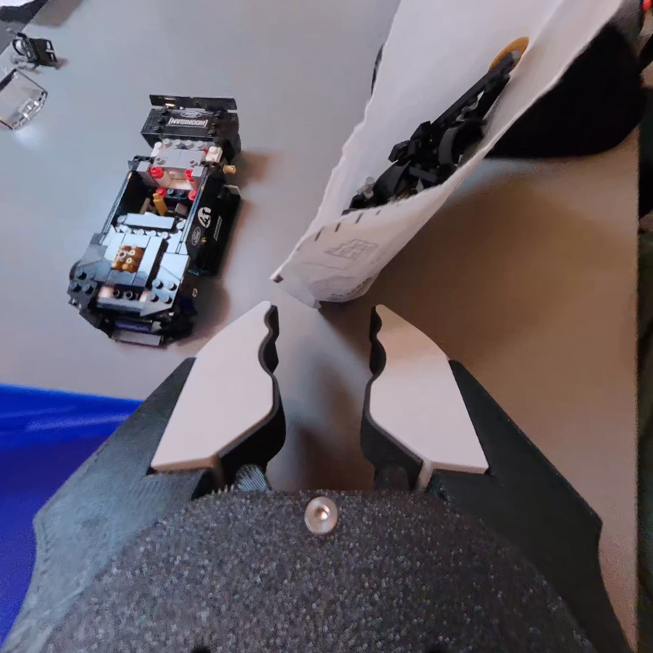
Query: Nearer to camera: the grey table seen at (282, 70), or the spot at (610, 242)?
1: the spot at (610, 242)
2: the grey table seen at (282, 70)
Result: 1
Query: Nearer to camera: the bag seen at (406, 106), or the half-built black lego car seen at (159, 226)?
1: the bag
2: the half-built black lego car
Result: 1
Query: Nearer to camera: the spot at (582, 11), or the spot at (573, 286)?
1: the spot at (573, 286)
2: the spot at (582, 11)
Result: 2
